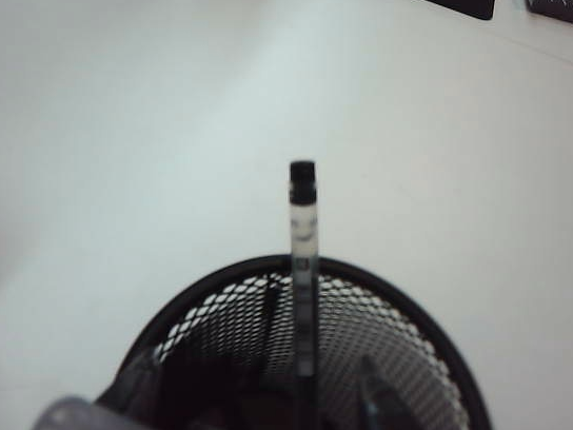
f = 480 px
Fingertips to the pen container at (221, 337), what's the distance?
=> Close to 52mm.
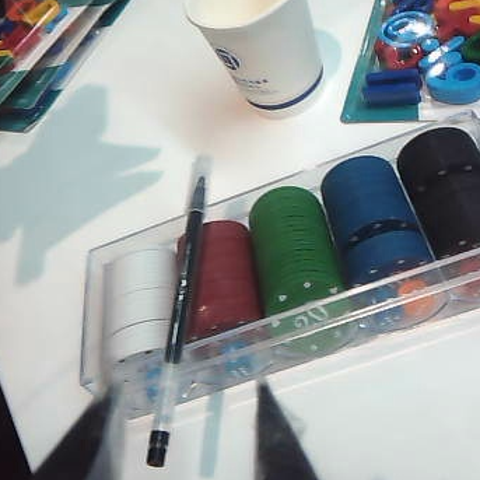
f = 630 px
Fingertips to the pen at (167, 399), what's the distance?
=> Close to 171mm.
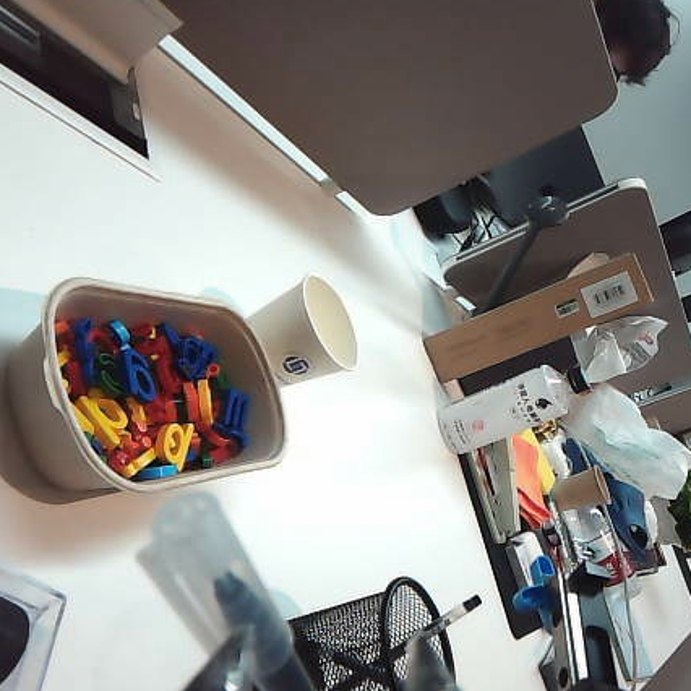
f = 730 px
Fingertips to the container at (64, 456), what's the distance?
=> Close to 284mm.
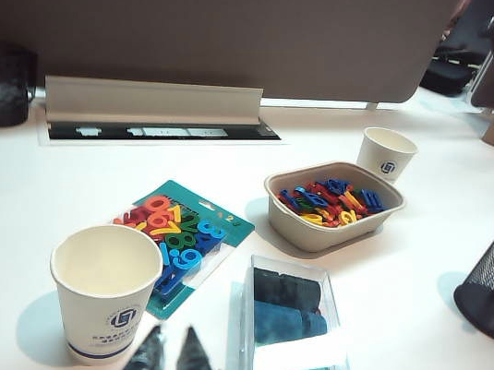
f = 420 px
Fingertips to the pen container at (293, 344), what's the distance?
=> Close to 253mm.
